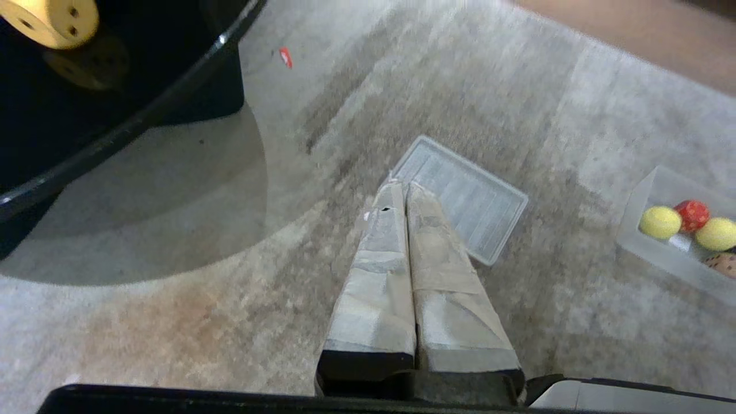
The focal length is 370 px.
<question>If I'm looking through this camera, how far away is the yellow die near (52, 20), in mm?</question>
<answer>The yellow die near (52, 20) sits about 297 millimeters away.</answer>
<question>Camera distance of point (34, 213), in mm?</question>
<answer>The camera is 685 millimeters from point (34, 213).</answer>
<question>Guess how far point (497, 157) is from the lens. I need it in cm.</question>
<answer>Point (497, 157) sits about 82.0 centimeters away.</answer>
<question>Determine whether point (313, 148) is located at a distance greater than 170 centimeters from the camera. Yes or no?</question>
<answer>No.</answer>
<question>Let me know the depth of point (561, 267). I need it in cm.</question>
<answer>Estimated at 72.8 centimeters.</answer>
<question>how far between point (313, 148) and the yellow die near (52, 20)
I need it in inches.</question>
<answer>About 20.6 inches.</answer>
